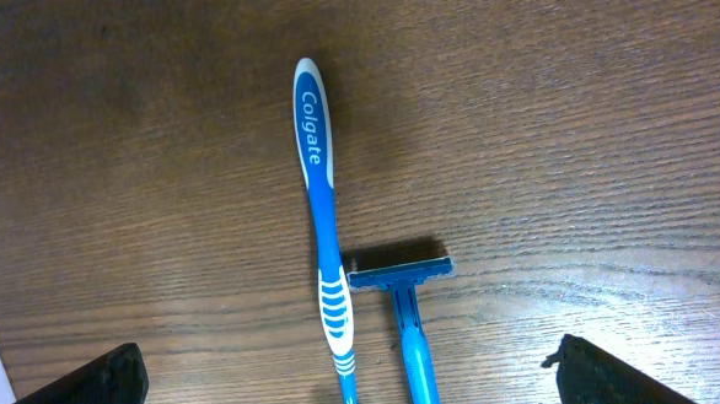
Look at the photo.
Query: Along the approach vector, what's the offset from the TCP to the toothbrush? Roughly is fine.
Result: In the pointing direction, the distance still to close between the jaws and the toothbrush is 8 centimeters.
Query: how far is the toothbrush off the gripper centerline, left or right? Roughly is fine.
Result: For the fingers to line up with the toothbrush, the hand should shift 1 centimeter to the left.
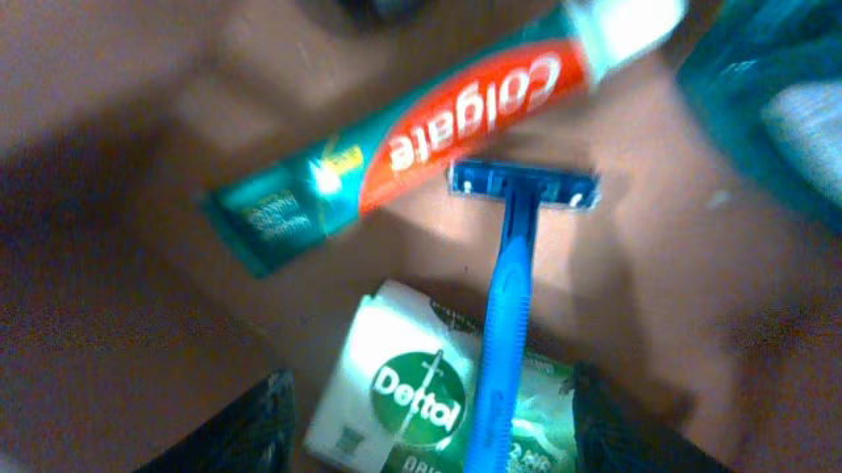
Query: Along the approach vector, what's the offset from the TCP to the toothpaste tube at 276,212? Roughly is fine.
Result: In the pointing direction, the distance still to close between the jaws and the toothpaste tube at 276,212 is 5 centimeters.
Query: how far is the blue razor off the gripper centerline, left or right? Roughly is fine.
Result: For the fingers to line up with the blue razor, the hand should shift 3 centimeters to the right.
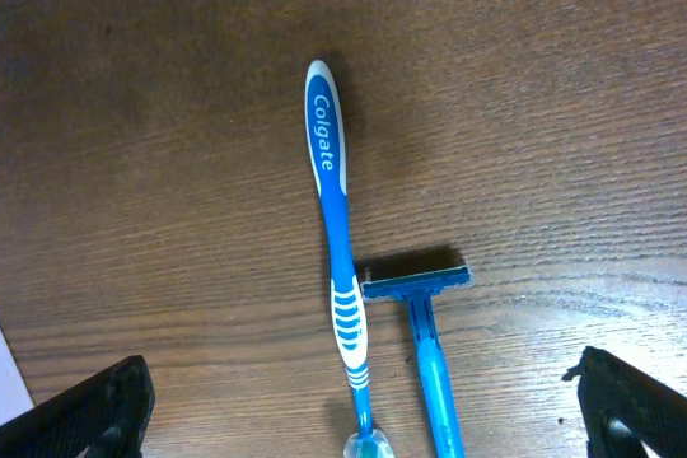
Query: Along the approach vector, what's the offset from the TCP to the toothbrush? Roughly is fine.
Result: In the pointing direction, the distance still to close between the jaws and the toothbrush is 6 centimeters.
